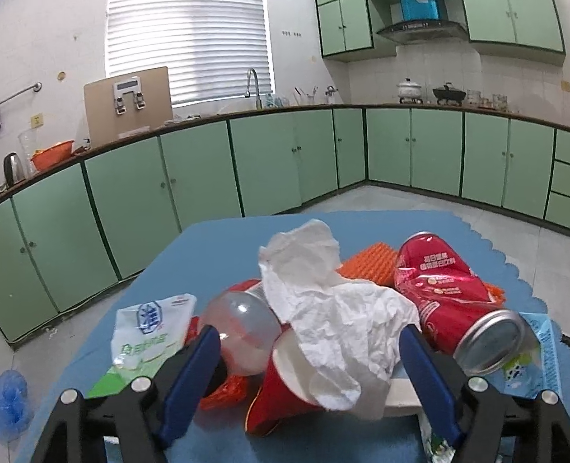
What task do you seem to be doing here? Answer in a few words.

Picking up or sorting trash

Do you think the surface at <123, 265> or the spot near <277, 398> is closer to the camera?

spot near <277, 398>

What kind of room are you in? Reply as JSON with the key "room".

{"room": "kitchen"}

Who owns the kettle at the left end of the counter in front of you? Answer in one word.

Unknown

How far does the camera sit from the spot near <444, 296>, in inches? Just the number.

6.9

